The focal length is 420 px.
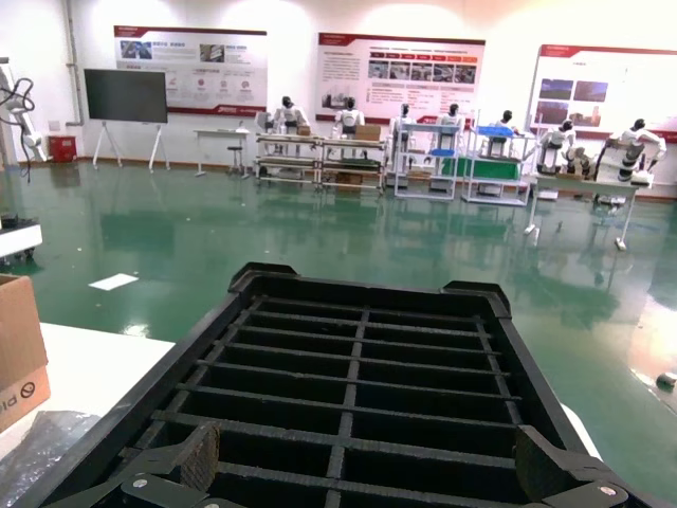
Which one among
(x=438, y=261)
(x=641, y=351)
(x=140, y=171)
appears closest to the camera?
(x=641, y=351)

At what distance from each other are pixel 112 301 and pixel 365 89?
15.281ft

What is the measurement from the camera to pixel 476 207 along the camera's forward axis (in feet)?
17.708

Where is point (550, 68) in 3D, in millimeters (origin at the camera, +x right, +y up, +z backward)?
(2787, 2502, -5448)

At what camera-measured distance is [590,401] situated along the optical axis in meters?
1.798

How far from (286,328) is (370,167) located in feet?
17.951

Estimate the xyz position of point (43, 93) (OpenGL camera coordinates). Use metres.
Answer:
(-4.178, 2.295, -5.765)

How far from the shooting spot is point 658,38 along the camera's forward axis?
5219 millimetres

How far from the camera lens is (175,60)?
6056 mm

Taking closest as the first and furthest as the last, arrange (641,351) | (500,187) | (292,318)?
(292,318) < (641,351) < (500,187)

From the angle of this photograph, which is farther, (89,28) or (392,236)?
(89,28)

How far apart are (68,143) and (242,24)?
121.94 inches

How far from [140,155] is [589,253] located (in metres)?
6.205

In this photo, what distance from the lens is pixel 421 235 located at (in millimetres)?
4066

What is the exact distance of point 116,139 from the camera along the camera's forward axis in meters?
6.339

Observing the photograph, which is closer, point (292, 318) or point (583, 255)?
point (292, 318)

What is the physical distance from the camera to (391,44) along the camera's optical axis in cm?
567.5

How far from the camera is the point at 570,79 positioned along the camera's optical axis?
544.5 cm

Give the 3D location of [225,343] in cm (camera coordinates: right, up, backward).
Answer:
(-11.8, -8.9, -42.6)

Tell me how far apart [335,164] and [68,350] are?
5.436 m

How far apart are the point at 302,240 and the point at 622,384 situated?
2514mm

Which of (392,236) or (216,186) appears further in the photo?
(216,186)

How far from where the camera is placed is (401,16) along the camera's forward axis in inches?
219.47
